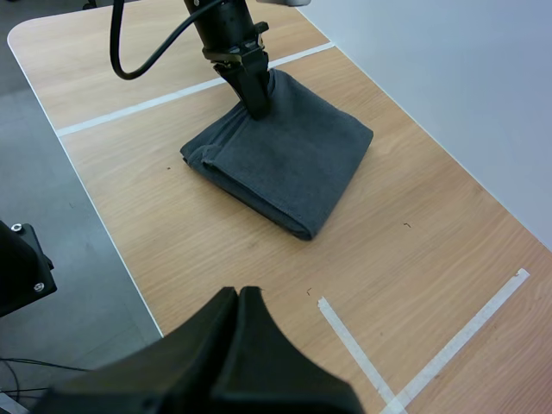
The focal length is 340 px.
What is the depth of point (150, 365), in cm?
6.1
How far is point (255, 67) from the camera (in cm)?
33.6
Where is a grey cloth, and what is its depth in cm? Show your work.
Pixel: (288, 163)
Opposite edges: (227, 113), (343, 189)
Apparent size = √((343 - 227)² + (189 - 113)²) = 139 px
Actual size ≈ 17.5 cm
Distance = focal length · actual size / apparent size = 340 · 17.5 / 139 = 42.8 cm
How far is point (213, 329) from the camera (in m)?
0.08
